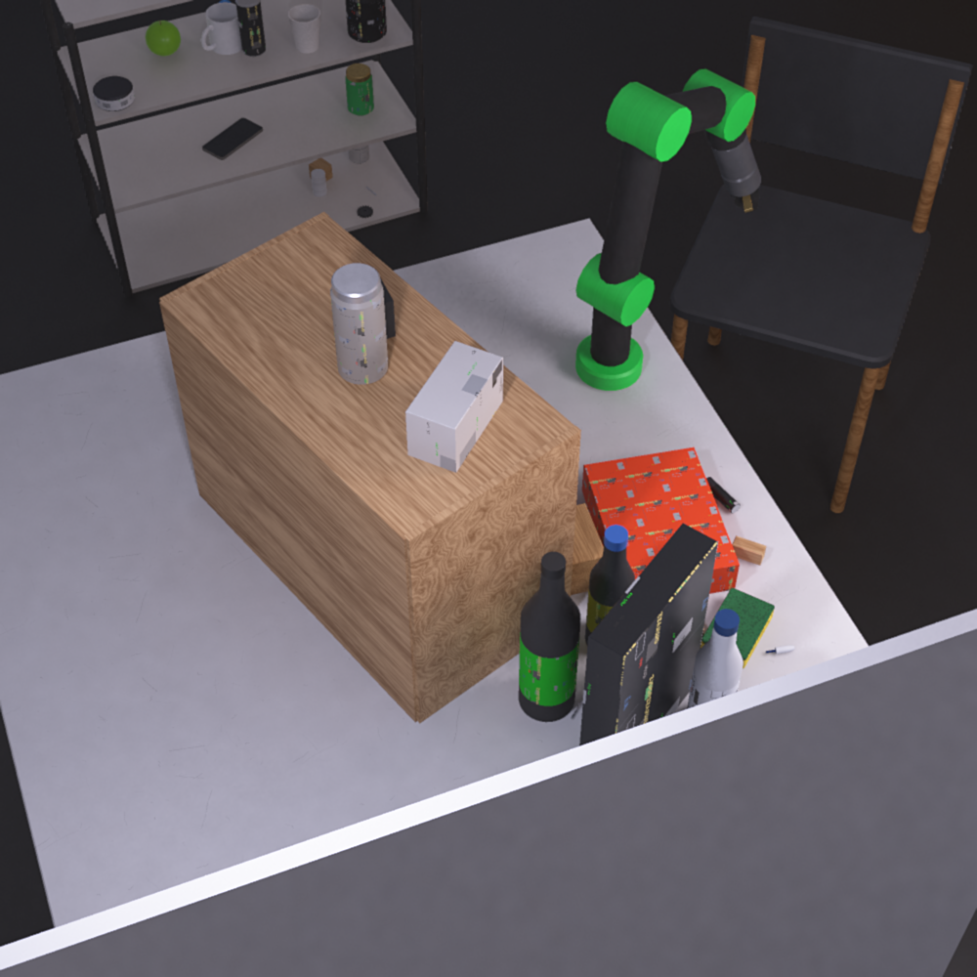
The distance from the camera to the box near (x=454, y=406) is 6.4ft.
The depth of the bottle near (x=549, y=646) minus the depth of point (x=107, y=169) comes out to -5.7ft.
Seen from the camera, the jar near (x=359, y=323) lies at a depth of 6.5ft.
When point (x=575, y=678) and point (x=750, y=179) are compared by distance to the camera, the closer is point (x=575, y=678).
